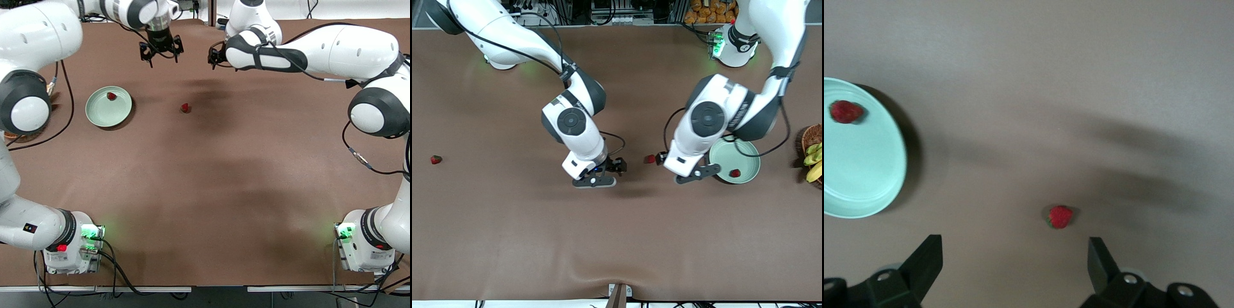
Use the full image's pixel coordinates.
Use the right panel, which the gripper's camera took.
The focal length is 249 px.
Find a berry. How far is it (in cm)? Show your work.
Location: (1060, 216)
Endpoints: (1057, 228), (1063, 206)
Size in pixels = sqrt((1063 - 1057)^2 + (228 - 206)^2) = 23 px
Actual size: about 3.2 cm
Distance from the camera = focal length * actual size / size in pixels = 249 * 3.2 / 23 = 34.6 cm
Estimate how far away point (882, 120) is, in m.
0.34
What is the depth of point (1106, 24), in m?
0.30
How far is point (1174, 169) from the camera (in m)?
0.34
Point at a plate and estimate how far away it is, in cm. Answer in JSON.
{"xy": [859, 167], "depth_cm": 36.4}
